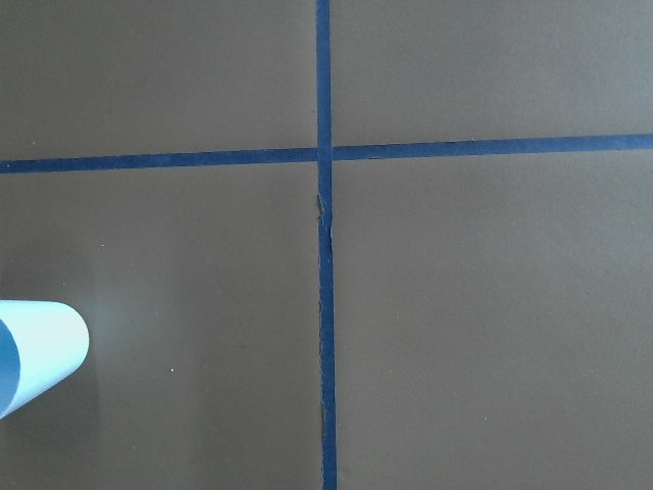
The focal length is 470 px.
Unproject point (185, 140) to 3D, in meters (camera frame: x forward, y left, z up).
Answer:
(0.353, 0.107, 0.077)

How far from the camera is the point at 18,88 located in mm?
365

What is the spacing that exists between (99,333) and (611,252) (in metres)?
0.376

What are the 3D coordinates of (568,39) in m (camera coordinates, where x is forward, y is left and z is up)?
(0.329, -0.169, 0.143)

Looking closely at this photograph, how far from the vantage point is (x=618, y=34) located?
0.326 metres

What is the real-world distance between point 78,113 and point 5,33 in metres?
0.089

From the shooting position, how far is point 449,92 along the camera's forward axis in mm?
336

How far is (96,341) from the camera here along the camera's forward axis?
35.8cm

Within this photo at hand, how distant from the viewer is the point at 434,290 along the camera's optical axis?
336 millimetres

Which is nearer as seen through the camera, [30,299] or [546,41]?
[546,41]

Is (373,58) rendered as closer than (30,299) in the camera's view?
Yes

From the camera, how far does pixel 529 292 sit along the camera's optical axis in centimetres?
33.0

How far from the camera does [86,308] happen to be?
359 mm

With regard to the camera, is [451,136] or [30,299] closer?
[451,136]

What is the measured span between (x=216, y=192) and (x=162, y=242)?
0.056m

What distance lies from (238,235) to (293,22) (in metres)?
0.161

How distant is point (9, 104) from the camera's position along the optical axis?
1.200ft

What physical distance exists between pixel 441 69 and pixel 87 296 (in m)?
0.312

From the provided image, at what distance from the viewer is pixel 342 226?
342 millimetres

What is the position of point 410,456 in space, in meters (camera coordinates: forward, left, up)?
(0.336, -0.059, -0.152)

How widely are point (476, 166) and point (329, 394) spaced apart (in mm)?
194
